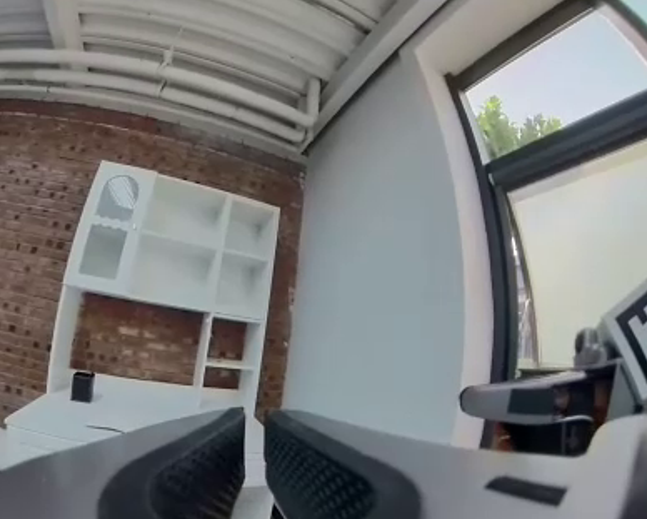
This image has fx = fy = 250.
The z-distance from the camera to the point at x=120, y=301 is 1.08 m.
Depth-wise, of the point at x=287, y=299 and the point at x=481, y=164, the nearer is the point at x=481, y=164.
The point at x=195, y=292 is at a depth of 1.29 m.
